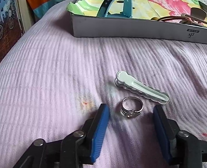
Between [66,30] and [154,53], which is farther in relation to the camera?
[66,30]

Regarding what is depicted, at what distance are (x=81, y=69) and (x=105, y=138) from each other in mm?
74

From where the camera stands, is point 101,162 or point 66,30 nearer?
point 101,162

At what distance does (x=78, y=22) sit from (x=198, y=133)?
0.186 metres

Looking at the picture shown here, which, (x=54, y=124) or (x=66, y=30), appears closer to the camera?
(x=54, y=124)

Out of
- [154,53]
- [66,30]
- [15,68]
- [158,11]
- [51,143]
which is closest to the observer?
[51,143]

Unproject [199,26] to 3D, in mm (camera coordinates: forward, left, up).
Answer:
(158, -142, 86)

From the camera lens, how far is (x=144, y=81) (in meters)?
0.134

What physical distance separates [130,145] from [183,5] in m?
0.398

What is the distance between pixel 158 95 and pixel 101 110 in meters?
0.056

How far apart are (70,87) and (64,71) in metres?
0.023

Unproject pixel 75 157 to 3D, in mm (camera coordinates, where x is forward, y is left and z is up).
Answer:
(61, 15, -36)

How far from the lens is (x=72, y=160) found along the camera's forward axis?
0.059 m

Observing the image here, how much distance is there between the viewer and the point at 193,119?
95mm

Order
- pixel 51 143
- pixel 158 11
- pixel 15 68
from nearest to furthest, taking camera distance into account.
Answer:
pixel 51 143 < pixel 15 68 < pixel 158 11

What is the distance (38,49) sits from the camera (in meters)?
0.151

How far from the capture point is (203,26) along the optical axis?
165 mm

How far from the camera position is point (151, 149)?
83 mm

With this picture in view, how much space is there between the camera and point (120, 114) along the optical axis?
107mm

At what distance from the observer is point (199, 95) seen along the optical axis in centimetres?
11.7

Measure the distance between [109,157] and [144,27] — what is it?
0.163m

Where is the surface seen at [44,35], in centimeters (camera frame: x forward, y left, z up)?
(17.3, 8.6, 6.4)

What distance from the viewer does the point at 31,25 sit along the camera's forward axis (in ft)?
3.869
